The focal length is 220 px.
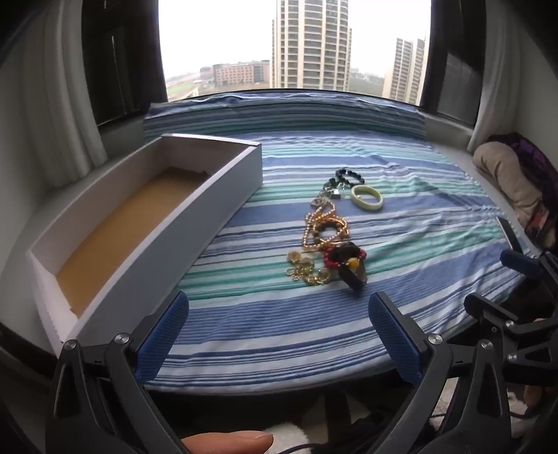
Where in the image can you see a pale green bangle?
[366,198]

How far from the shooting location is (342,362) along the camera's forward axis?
0.741 feet

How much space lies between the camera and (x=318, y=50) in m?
0.668

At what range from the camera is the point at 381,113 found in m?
0.718

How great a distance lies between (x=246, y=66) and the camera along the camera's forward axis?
694mm

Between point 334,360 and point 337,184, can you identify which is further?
point 337,184

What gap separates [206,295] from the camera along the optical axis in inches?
11.48

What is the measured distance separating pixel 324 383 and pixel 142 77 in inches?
43.22

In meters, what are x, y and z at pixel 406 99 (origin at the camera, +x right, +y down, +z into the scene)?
(0.681, -0.694, 0.831)

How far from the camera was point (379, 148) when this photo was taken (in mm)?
652

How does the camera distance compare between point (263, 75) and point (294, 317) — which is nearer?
point (294, 317)

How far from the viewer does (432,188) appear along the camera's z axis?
19.01 inches

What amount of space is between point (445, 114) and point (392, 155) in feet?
2.630

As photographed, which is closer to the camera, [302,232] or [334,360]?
[334,360]

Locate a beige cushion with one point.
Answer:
(505, 174)

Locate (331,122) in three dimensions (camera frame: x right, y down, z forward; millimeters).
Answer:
(205, -413, 734)

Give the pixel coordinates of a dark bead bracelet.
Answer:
(348, 176)

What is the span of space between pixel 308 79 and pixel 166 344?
1002 millimetres

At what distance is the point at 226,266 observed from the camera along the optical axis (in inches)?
12.89

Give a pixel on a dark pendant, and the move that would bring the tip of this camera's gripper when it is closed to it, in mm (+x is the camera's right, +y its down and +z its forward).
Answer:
(352, 279), offset (106, 34, 158)

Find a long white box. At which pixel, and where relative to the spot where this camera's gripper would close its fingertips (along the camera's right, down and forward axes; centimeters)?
[195,223], offset (-12.2, -4.6, 17.7)

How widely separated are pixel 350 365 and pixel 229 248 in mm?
257
